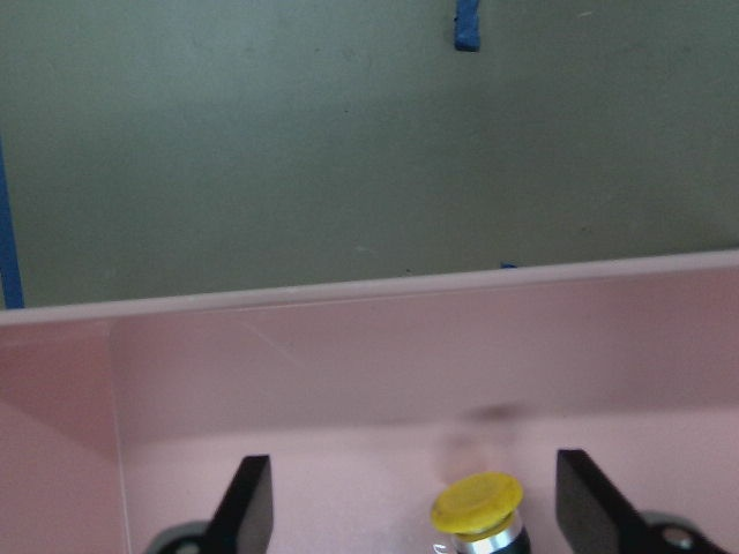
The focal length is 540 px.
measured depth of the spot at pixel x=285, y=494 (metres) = 0.25
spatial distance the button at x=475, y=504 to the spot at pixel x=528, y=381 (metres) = 0.06
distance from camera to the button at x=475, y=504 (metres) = 0.21
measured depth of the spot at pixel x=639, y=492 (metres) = 0.23
